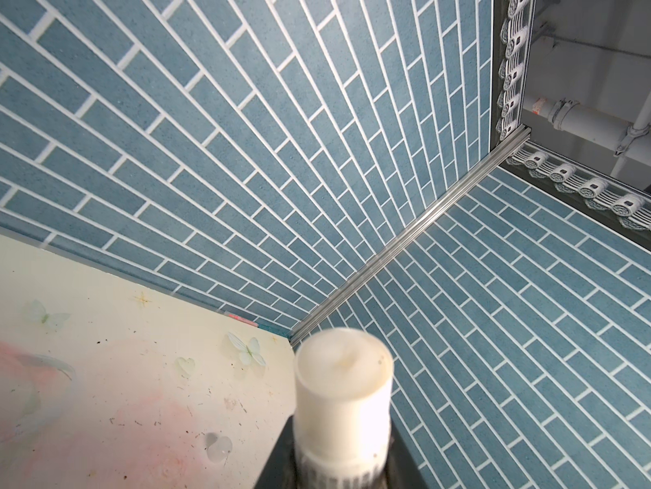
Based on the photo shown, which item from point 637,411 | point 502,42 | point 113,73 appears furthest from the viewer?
point 502,42

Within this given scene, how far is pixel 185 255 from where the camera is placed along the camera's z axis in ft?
1.879

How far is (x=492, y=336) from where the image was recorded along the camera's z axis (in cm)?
64.3

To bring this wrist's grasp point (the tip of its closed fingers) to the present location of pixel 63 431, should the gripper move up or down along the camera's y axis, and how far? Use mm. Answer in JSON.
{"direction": "down", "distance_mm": 125}

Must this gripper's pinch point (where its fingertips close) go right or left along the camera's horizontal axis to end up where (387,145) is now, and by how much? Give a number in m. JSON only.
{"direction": "right", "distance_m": 0.141}

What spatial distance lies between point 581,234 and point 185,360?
0.914 meters

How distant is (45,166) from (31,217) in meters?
0.082

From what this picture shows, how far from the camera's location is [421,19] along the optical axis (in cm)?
50.8

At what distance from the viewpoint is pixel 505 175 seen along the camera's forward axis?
2.641 ft

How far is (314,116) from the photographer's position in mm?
525

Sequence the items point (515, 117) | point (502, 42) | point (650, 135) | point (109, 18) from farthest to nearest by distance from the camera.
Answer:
point (650, 135)
point (515, 117)
point (502, 42)
point (109, 18)

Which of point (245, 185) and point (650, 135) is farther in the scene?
point (650, 135)

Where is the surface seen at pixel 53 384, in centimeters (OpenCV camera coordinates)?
(-30.6, 14.7, 30.9)

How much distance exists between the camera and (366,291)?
2.841ft

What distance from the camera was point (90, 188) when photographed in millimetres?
437

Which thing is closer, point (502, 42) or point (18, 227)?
point (18, 227)

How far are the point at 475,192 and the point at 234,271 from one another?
72.3 cm

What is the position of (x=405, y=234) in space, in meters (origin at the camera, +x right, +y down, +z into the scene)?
(0.252, -0.025, 0.859)

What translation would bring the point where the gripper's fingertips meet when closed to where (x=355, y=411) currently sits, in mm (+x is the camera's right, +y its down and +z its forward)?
(3, -25, -34)

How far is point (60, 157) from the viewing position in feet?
1.316

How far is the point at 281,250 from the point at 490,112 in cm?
64.5

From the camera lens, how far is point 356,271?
0.882 meters

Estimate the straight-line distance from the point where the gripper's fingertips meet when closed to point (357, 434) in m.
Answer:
0.038

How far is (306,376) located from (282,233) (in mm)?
602

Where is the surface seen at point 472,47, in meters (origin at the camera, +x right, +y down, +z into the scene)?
(0.305, -0.377, 0.585)

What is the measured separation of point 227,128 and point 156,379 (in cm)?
38.3

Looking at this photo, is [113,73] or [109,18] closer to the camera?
[109,18]
